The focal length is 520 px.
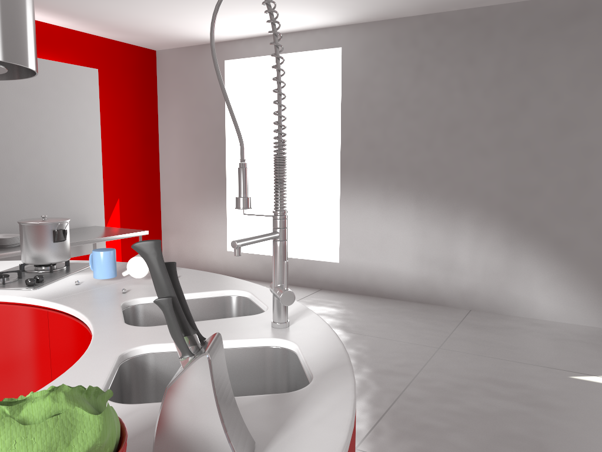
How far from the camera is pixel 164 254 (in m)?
6.42

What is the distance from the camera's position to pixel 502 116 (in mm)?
4365

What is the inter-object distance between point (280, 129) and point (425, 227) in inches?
144

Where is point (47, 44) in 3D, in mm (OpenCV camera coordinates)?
(-2395, -1716, 4933)

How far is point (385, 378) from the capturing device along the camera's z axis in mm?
3189

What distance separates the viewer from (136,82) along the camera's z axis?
5.90 meters

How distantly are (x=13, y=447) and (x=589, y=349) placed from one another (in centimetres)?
399

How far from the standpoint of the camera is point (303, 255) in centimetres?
565

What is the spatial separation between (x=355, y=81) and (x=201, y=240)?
2.56 metres

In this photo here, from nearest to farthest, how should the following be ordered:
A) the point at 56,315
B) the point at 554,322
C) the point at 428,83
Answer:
the point at 56,315 → the point at 554,322 → the point at 428,83

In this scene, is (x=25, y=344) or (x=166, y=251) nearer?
(x=25, y=344)

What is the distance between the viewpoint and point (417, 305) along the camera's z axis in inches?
190

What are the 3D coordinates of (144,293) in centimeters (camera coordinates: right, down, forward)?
(-52, 22, 174)

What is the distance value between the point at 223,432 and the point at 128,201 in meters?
5.54

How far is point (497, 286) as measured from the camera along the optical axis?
4536 mm

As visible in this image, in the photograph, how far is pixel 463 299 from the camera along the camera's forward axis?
4.69 meters

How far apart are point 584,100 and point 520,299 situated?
1.68 meters

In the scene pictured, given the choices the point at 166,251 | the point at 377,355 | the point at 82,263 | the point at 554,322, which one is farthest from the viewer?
the point at 166,251

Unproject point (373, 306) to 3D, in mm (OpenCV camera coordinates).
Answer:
(657, 738, 4758)

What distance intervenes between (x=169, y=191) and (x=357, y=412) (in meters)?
4.22

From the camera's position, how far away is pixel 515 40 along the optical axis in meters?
4.26

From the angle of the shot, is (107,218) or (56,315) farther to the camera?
(107,218)

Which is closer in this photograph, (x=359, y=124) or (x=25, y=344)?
(x=25, y=344)
